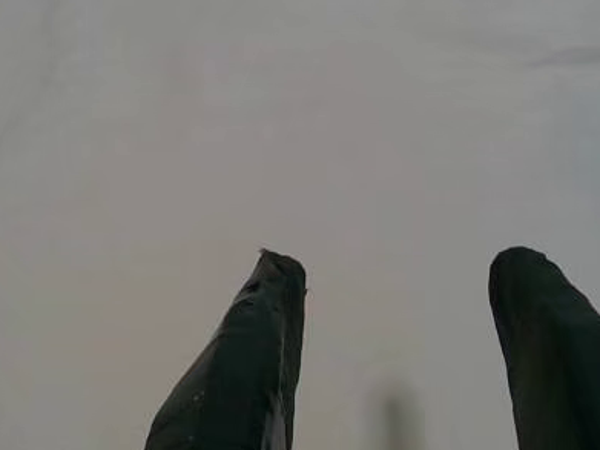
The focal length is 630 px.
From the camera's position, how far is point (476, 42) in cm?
30.8

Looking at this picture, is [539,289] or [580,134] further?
[580,134]

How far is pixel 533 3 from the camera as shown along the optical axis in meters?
0.320

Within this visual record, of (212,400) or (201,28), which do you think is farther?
(201,28)

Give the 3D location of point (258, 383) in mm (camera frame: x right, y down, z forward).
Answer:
(-5, 17, 70)

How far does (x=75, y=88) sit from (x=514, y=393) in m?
0.304

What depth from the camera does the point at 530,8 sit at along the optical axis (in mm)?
318

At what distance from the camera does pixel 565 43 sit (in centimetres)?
29.8

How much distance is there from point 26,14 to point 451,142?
27.9 centimetres

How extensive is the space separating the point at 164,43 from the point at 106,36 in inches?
1.54

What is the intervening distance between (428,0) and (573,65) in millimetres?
89

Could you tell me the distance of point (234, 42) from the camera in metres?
0.336

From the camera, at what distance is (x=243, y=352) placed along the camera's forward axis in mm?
73

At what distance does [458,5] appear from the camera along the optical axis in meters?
0.328

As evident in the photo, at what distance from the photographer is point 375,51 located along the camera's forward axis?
1.031ft

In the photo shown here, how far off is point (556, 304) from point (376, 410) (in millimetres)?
123

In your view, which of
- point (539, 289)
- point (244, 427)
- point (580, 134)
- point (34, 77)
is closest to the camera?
point (244, 427)

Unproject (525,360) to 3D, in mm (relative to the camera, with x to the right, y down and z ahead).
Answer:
(31, 18, 84)

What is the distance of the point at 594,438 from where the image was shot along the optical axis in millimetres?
64

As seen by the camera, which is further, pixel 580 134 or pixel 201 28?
pixel 201 28

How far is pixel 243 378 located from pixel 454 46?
0.274 m

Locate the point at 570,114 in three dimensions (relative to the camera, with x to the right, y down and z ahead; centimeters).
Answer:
(11.9, -4.9, 26.9)

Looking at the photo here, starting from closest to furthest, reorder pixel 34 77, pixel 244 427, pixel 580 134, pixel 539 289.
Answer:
1. pixel 244 427
2. pixel 539 289
3. pixel 580 134
4. pixel 34 77
